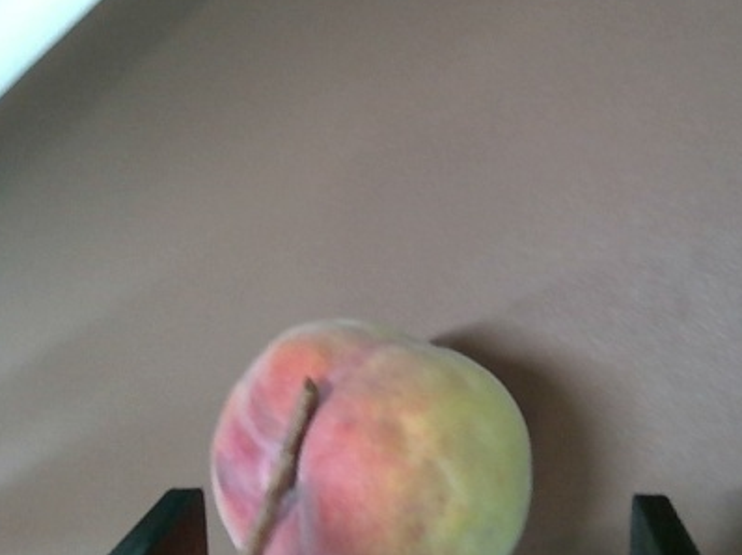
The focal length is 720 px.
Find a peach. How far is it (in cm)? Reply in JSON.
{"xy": [396, 524], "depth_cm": 15.3}
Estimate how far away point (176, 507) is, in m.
0.138
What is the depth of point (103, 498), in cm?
32.1
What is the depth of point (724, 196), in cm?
19.1
